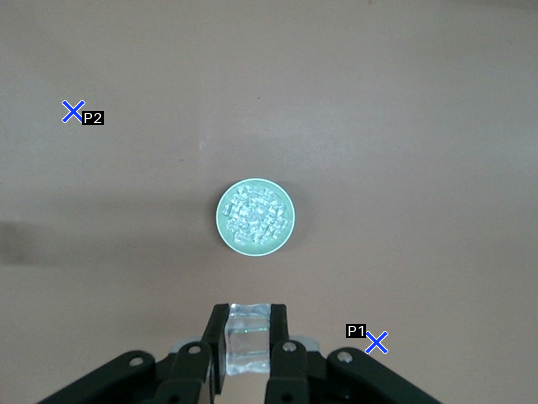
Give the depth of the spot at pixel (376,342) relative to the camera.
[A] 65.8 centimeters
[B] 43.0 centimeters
A
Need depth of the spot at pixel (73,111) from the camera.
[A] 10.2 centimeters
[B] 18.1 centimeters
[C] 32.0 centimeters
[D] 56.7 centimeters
D
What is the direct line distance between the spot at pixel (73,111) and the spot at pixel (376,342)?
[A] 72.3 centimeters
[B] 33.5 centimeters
A
